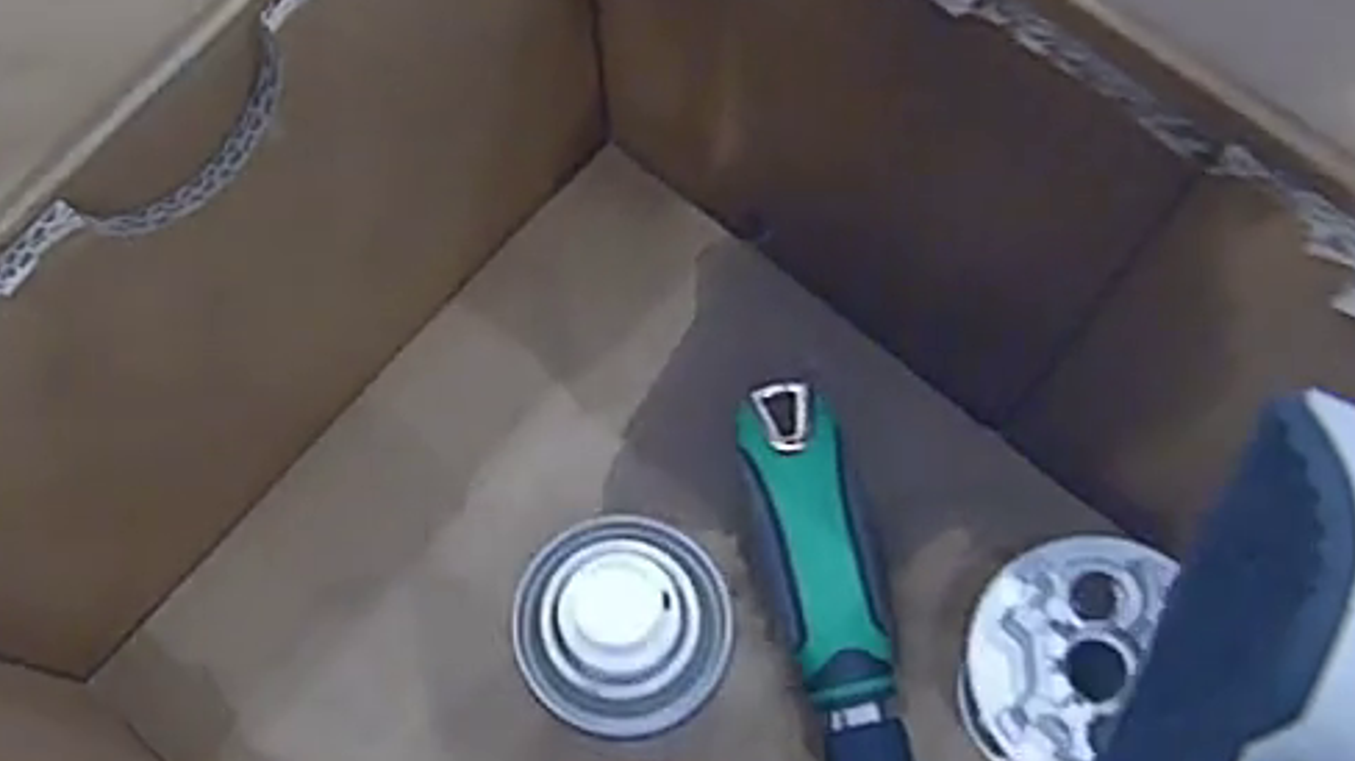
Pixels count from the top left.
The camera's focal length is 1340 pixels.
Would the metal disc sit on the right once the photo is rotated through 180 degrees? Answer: No.
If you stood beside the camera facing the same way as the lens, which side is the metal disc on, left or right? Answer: Right.
